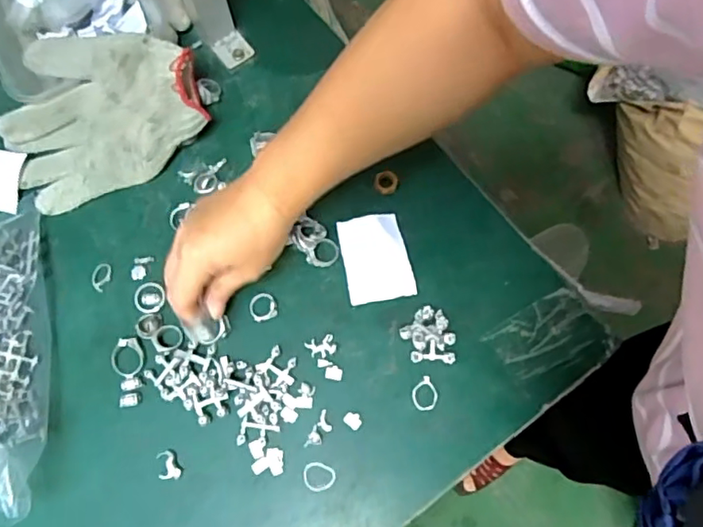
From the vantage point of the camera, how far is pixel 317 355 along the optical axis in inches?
17.75

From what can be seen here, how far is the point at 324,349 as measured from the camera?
1.482 ft

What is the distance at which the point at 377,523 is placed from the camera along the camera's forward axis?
416mm

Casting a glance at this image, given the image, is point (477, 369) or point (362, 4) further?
point (362, 4)

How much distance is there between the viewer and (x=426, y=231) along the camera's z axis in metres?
0.484

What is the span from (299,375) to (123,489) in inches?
6.14

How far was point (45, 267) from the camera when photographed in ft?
1.585

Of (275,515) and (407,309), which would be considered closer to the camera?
(275,515)

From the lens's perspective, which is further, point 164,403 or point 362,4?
point 362,4

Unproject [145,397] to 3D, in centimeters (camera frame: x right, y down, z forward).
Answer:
(-16.1, 10.4, 44.3)

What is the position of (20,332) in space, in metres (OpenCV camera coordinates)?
(-0.270, 0.056, 0.459)

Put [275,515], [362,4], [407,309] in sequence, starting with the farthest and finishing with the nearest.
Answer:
[362,4] > [407,309] > [275,515]

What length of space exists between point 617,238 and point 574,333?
2.532 ft

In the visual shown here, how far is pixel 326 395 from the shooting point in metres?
0.442

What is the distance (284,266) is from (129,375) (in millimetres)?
150

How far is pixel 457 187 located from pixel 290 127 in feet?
0.580

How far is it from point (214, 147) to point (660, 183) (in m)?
0.966

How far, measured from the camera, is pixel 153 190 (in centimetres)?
49.5

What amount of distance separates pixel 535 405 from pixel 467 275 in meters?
0.112

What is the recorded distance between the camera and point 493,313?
0.460 meters

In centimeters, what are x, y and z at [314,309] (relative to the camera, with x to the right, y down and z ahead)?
(-3.0, 3.8, 46.4)

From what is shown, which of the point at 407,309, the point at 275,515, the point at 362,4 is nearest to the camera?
the point at 275,515

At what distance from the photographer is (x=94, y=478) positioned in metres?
0.428
